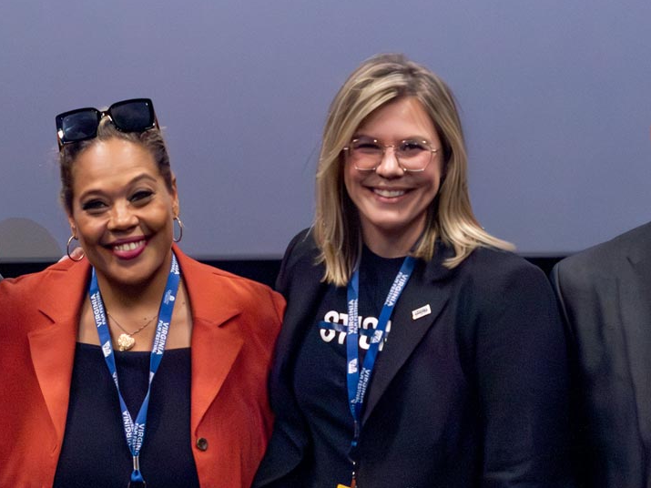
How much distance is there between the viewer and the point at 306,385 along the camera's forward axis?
214cm

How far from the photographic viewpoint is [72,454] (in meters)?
2.14

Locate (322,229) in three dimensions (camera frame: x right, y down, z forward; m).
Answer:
(0.00, -0.02, 2.18)

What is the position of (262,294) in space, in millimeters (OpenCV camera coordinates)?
(-107, 87, 2341)

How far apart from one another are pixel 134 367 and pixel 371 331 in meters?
0.39

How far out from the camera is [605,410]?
2042 mm

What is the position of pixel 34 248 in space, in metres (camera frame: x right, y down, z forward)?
(-0.78, 0.01, 3.69)

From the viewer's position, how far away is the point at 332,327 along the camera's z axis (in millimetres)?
2141

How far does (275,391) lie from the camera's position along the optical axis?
221 cm

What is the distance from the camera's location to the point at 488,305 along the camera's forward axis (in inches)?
80.4

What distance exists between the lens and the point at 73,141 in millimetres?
2228

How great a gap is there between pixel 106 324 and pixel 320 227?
381 mm

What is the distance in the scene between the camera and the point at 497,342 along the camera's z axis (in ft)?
6.66

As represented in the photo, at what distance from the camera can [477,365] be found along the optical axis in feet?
6.73

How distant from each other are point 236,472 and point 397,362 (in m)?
0.33

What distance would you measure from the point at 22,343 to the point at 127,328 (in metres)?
0.18

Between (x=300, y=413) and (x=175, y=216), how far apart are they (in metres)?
0.39

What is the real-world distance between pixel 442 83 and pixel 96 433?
2.51ft
